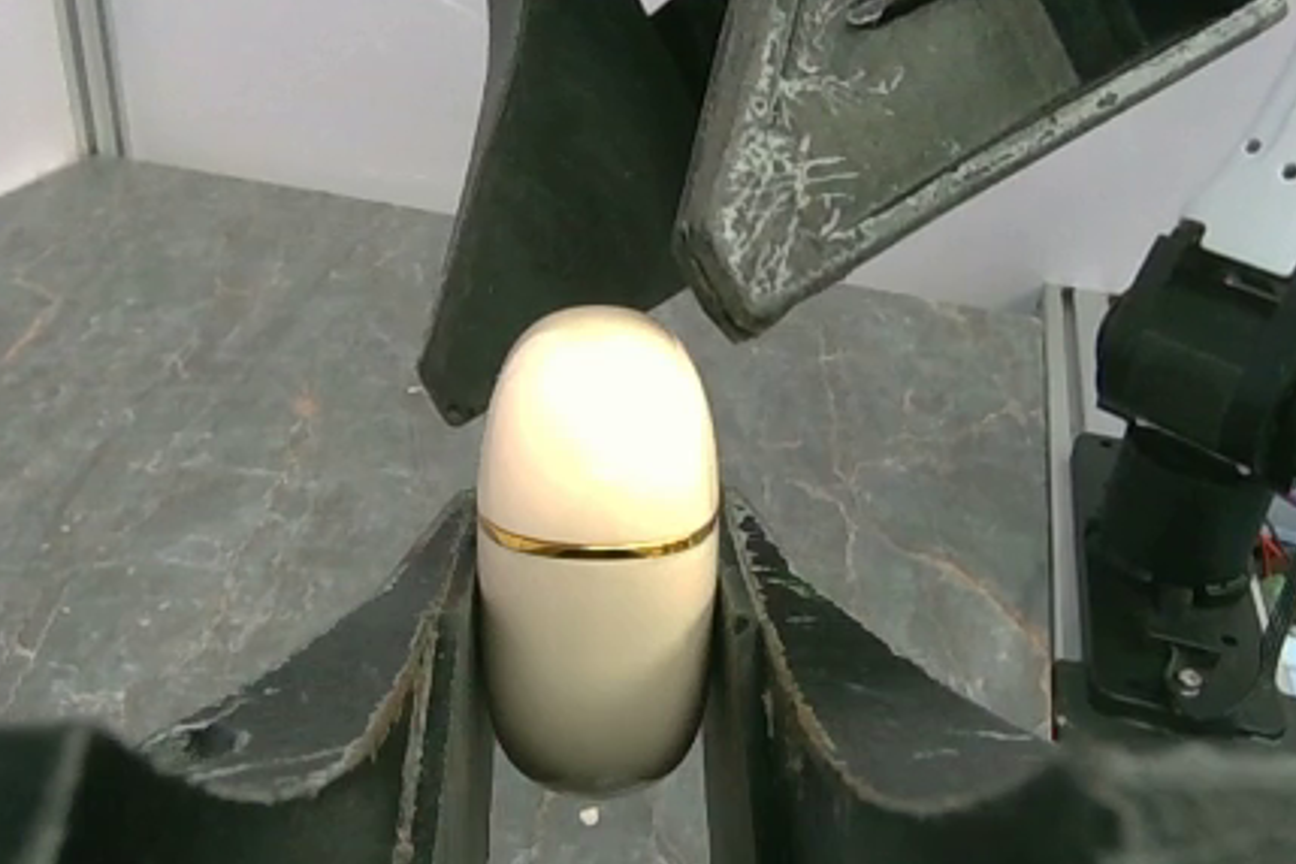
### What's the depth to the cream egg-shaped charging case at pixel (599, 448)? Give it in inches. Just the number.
4

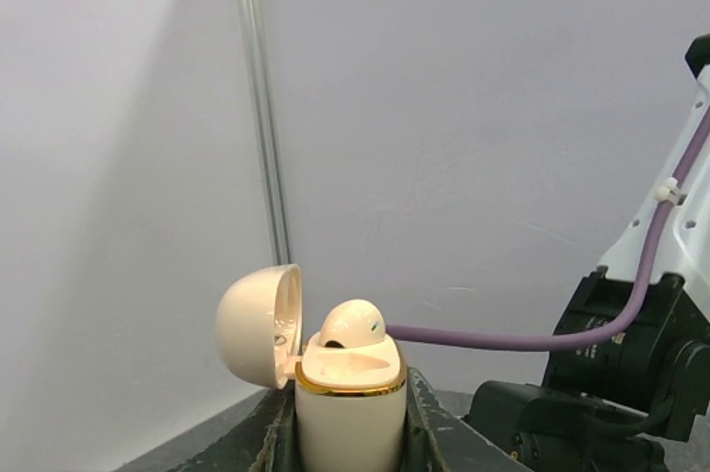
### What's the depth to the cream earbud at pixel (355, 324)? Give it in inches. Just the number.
5

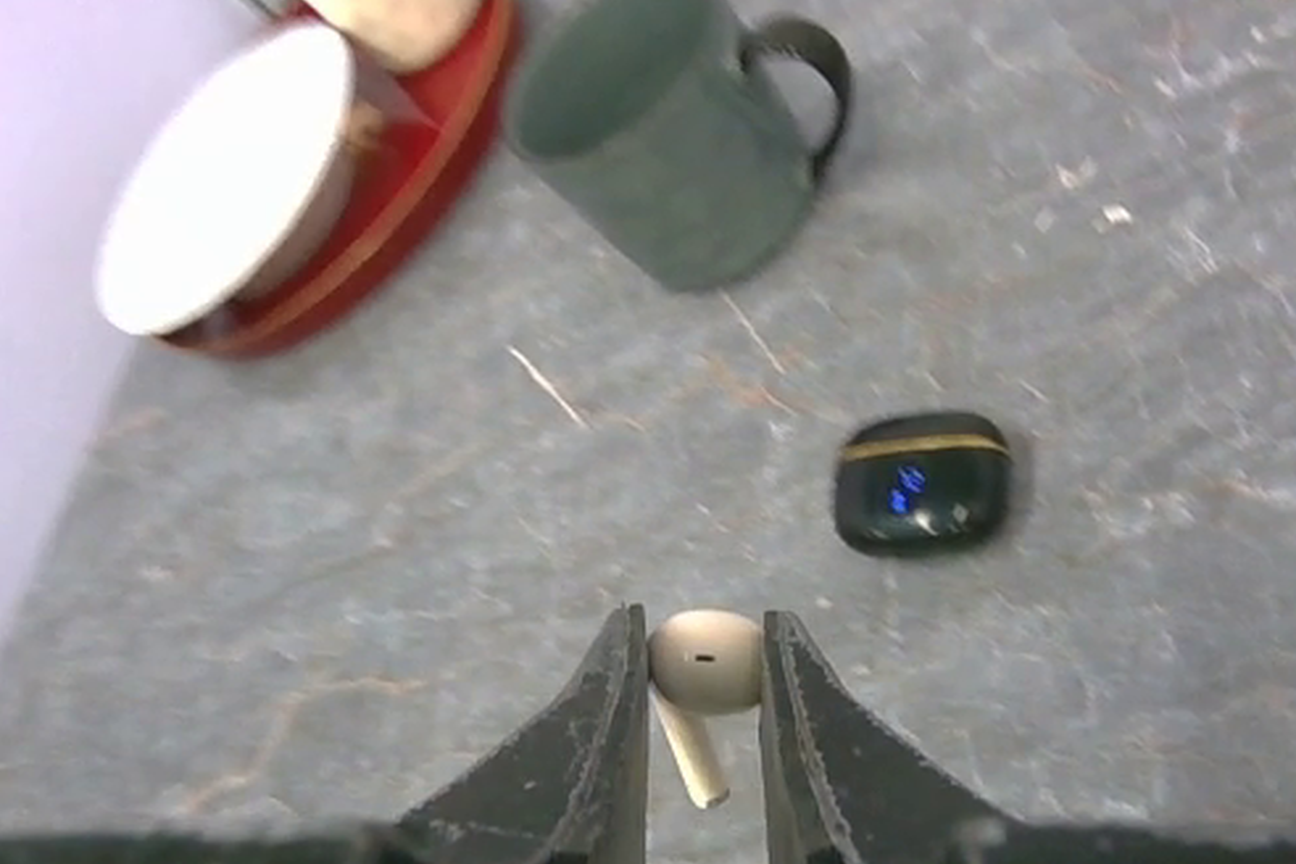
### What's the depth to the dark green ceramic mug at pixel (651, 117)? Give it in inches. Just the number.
13

